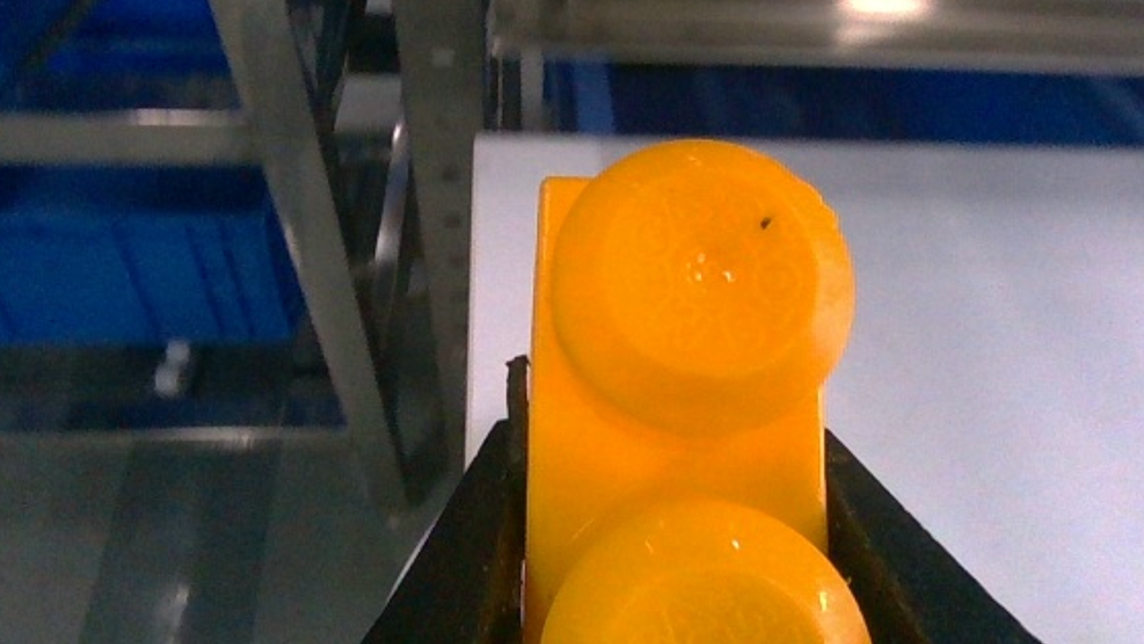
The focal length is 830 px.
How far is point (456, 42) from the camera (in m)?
0.46
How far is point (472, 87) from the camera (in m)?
0.48
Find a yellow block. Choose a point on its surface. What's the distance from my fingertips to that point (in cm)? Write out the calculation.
Where the fingertips would meet: at (659, 457), depth ≈ 10.0 cm
Yellow block: at (696, 271), depth ≈ 7.1 cm
Forward = object depth - fingertip depth = 7.1 - 10.0 = -2.9 cm
Right of the fingertips ≈ 0.1 cm
Down from the fingertips ≈ -2.2 cm
Straight-line distance = √(forward² + right² + down²) = √((-2.9)² + 0.1² + (-2.2)²) = 3.6 cm
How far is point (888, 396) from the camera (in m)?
0.31
